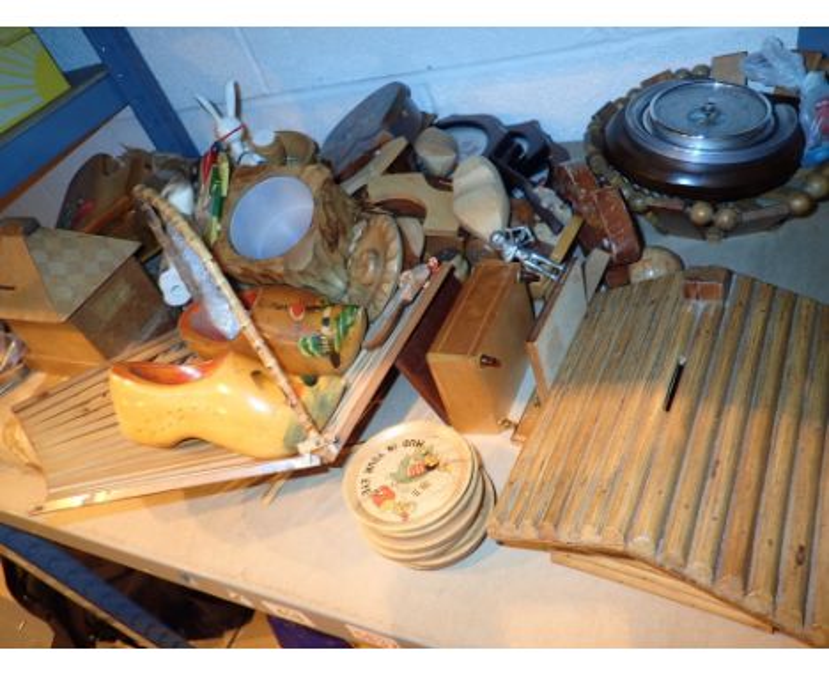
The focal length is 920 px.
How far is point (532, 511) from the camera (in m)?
0.636
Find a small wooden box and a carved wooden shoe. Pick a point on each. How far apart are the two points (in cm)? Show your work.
Small wooden box: at (482, 348), depth ≈ 69.9 cm
Carved wooden shoe: at (216, 404), depth ≈ 70.9 cm
Difference in the image plane ≈ 20.8 cm
Depth difference = 70.9 - 69.9 = 1.0 cm
Straight-line distance = √(difference in the image plane² + depth difference²) = √(20.8² + 1.0²) = 20.8 cm
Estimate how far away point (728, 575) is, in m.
0.571
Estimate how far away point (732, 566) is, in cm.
57.4
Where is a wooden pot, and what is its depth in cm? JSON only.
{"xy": [287, 229], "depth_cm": 79.5}
